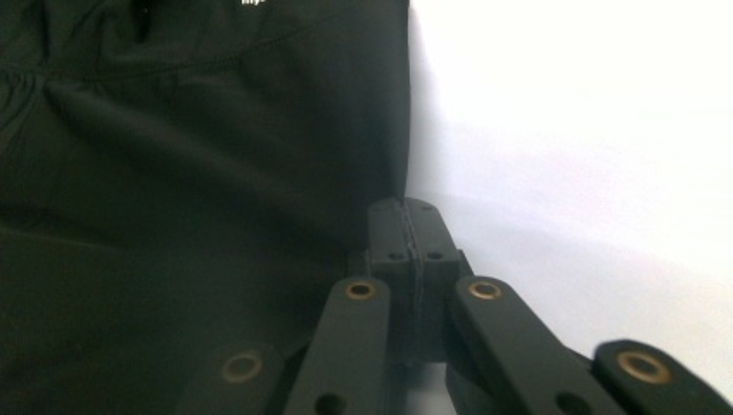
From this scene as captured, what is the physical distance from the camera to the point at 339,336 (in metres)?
0.058

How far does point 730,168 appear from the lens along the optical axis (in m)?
0.120

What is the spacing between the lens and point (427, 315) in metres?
0.080

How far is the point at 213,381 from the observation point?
0.052m

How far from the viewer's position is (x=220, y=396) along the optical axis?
0.164 feet
